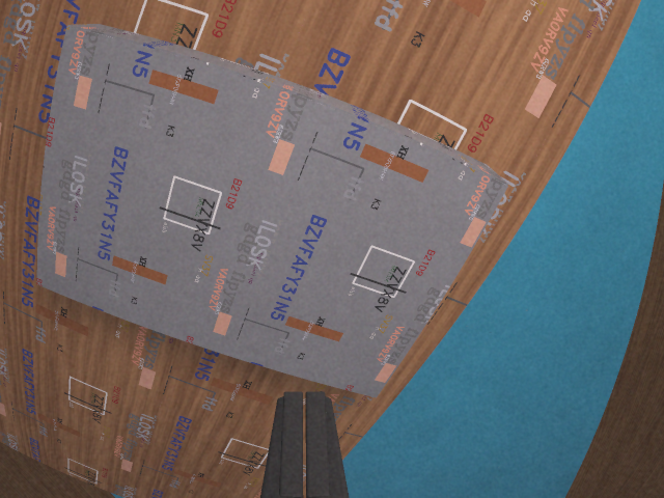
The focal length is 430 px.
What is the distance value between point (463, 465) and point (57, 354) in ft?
1.32

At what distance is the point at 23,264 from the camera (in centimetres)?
27.4

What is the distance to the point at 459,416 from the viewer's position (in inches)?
14.00

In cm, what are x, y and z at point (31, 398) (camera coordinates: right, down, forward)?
(-30.2, 15.3, 34.7)

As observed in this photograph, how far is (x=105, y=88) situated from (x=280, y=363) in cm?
19.4

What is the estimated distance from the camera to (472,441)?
0.38 m

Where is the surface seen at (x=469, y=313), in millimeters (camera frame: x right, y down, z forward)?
(100, 47, 301)

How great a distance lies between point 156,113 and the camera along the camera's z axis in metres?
0.20

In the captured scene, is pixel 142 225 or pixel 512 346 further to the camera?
pixel 512 346

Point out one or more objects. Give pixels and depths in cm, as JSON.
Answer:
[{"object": "book", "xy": [249, 210], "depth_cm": 22.2}]

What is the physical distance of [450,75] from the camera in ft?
0.73

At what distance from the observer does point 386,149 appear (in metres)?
0.21

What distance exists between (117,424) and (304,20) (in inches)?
14.96

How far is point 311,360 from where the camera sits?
27.1cm

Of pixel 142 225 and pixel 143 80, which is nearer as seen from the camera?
pixel 143 80

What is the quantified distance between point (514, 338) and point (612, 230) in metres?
0.11

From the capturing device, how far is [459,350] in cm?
31.7
